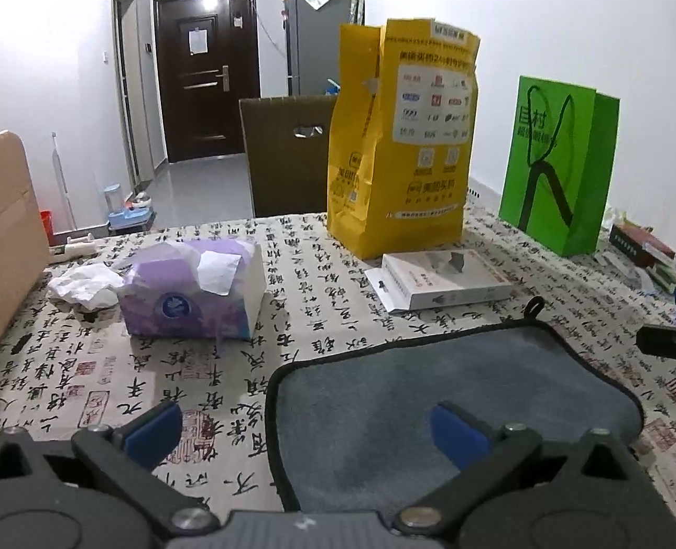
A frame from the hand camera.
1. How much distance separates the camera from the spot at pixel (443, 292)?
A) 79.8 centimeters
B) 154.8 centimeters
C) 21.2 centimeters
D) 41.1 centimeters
D)
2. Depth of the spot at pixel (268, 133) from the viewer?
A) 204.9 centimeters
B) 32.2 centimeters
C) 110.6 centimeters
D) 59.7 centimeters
C)
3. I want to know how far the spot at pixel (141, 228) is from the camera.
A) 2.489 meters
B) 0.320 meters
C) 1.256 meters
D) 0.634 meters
A)
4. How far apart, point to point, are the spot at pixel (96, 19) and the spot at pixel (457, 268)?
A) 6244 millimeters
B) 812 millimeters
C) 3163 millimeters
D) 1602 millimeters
C)
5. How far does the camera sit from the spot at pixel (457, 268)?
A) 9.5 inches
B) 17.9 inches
B)
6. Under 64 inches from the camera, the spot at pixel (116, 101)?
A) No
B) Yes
A)
